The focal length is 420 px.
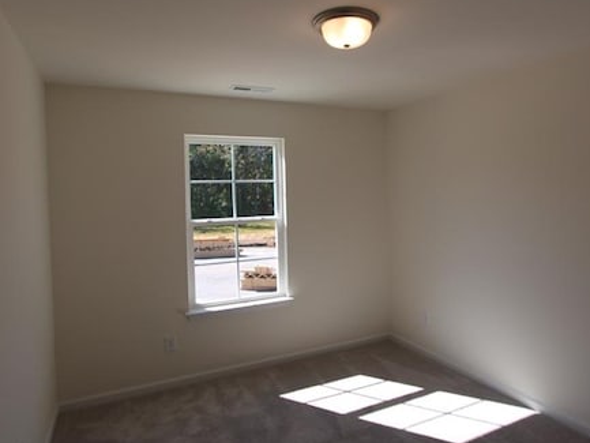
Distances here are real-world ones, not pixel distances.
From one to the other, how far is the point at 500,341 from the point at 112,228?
10.3 feet

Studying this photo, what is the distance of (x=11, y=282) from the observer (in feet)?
6.49

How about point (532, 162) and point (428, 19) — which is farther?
point (532, 162)

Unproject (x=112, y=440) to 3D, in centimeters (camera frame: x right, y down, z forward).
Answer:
(-117, 141, 280)

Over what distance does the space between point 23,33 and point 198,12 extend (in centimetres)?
95

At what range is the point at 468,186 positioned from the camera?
3364 mm

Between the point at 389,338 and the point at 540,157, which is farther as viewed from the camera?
the point at 389,338

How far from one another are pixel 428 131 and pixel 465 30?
5.36ft

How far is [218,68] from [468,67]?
1.72 meters

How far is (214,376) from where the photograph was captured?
3.68 metres

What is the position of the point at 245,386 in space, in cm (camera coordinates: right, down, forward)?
(-40, 136, 351)

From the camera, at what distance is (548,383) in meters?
2.81

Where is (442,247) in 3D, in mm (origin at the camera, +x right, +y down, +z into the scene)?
(1332, 231, 3693)

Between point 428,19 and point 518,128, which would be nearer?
point 428,19

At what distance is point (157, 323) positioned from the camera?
3488 mm

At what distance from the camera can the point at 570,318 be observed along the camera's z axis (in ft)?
8.64

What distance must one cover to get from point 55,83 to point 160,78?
0.80 metres

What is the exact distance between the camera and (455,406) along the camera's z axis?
9.86 ft

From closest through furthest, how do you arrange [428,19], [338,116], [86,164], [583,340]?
1. [428,19]
2. [583,340]
3. [86,164]
4. [338,116]

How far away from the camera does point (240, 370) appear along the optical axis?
377 cm

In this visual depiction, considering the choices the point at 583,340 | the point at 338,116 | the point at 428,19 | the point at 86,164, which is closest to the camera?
the point at 428,19

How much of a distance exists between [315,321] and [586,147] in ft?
8.84

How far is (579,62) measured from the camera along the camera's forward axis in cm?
244
